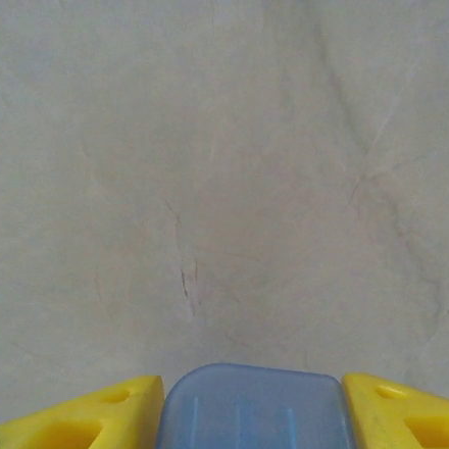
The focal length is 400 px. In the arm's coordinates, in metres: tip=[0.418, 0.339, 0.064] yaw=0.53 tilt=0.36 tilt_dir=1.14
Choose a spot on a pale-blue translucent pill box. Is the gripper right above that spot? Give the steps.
Pale-blue translucent pill box: pixel (255, 423)
Spot straight below the gripper: (248, 397)
Error right in the image: about -0.004 m
Error up in the image: about 0.006 m (measured in the arm's xy plane; from this camera angle, the point appears below the landing spot)
Image right, in the arm's axes = (cos(yaw), sin(yaw)) = (cos(0.53), sin(0.53)) = (0.863, 0.506)
Image up, in the arm's axes = (-sin(yaw), cos(yaw)) = (-0.506, 0.863)
Move = error right * image right + error up * image up = -0.004 * (0.863, 0.506) + 0.006 * (-0.506, 0.863) = (-0.006, 0.003) m
Target = tip + move = (0.418, 0.339) + (-0.006, 0.003) = (0.412, 0.342) m
Length of the move = sqrt((-0.006)^2 + 0.003^2) = 0.007 m
Lined up (within 0.02 m)? 0.007 < 0.02, so yes
